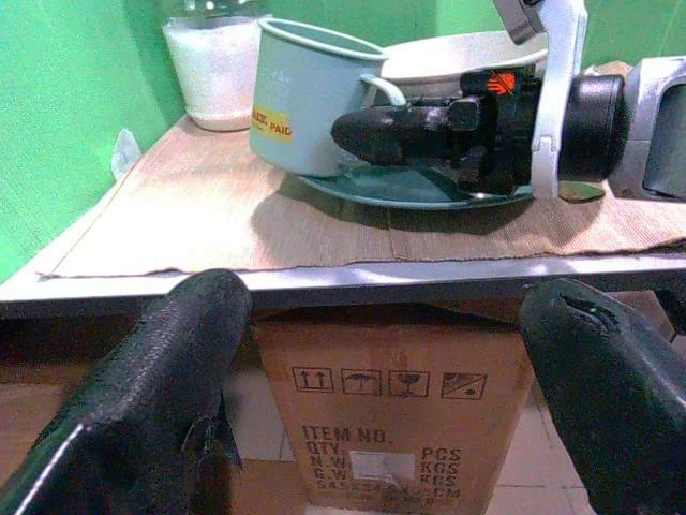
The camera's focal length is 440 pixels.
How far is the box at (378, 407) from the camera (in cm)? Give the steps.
Actual span ≈ 30.4 cm
Edge pixels: (276, 404), (519, 412)
Apparent span = √((519 - 276)² + (412 - 404)²) = 243 px
Distance from the camera = focal length × actual span / apparent span = 440 × 30.4 / 243 = 55.0 cm
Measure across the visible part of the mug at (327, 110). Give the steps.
Actual span ≈ 9.6 cm
Edge pixels: (323, 176), (334, 31)
Apparent span = √((334 - 323)² + (176 - 31)²) = 145 px
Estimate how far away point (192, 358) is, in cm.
7.1
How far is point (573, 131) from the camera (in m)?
0.176
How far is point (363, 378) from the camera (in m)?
0.508
